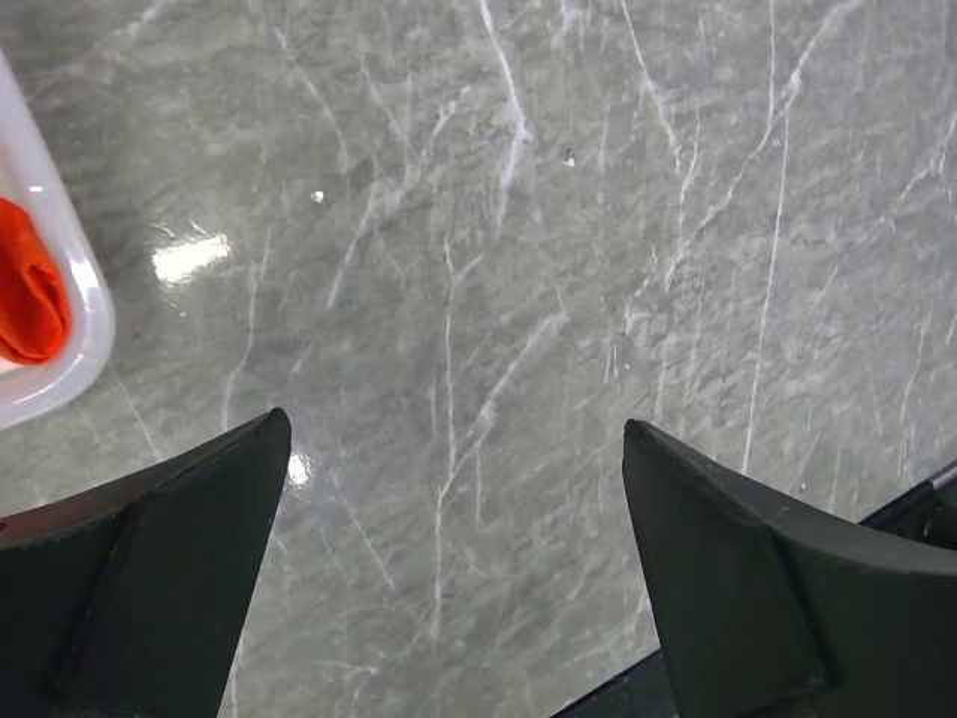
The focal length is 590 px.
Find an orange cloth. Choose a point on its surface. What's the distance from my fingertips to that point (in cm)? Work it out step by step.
Where the fingertips would meet: at (453, 432), depth ≈ 14.9 cm
Orange cloth: at (35, 299), depth ≈ 22.1 cm
Forward = object depth - fingertip depth = 22.1 - 14.9 = 7.2 cm
Right of the fingertips ≈ -16.3 cm
Down from the fingertips ≈ -4.2 cm
Straight-line distance = sqrt(forward^2 + right^2 + down^2) = sqrt(7.2^2 + (-16.3)^2 + (-4.2)^2) = 18.3 cm
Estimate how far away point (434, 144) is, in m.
0.372
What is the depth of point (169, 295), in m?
0.325
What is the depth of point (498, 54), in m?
0.381
